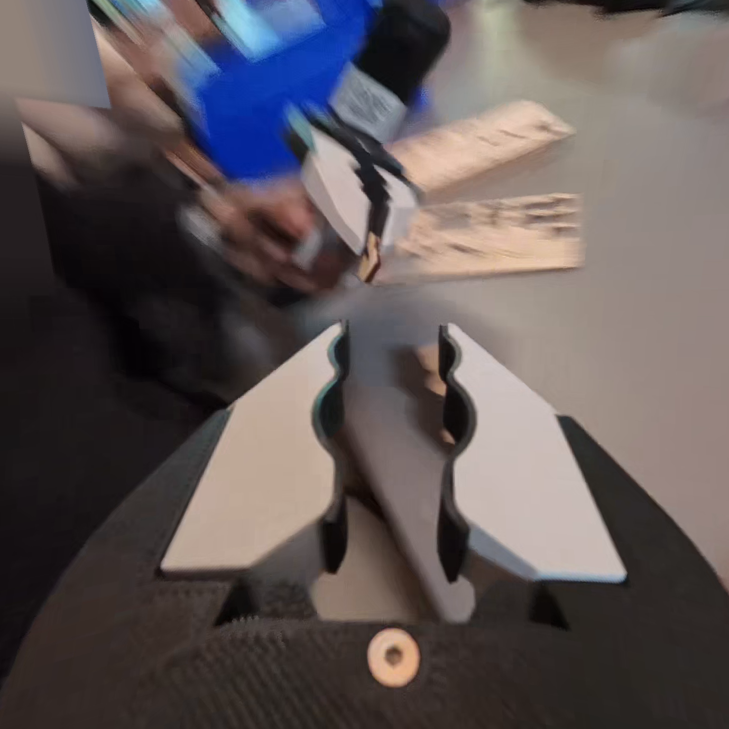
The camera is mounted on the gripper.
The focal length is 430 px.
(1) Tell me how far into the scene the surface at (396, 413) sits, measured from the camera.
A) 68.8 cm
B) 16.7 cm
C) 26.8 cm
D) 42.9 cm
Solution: C) 26.8 cm
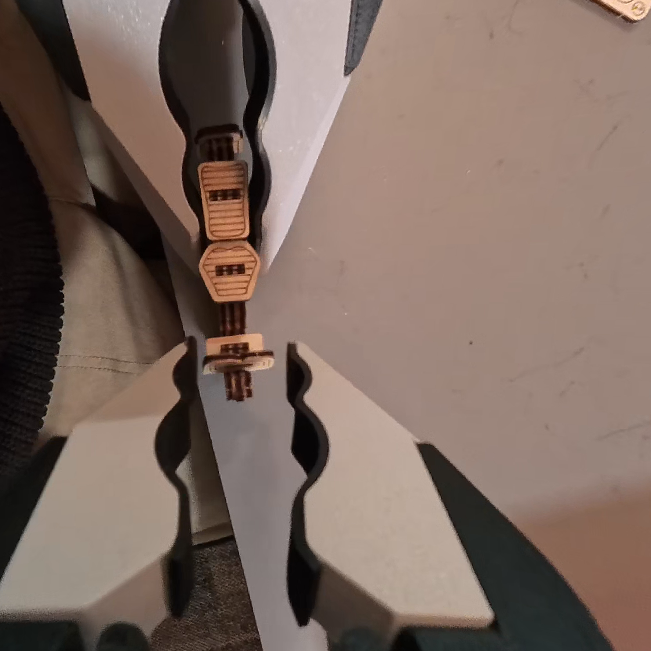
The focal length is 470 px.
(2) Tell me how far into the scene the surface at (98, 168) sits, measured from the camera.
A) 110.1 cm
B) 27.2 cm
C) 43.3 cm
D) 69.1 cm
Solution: B) 27.2 cm
